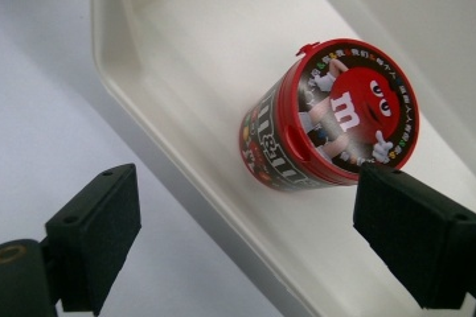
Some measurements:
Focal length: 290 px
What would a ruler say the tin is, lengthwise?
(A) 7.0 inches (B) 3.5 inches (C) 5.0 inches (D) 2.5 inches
(B)
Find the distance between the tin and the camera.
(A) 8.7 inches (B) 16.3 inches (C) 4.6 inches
(C)
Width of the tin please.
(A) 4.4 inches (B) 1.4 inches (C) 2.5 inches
(C)
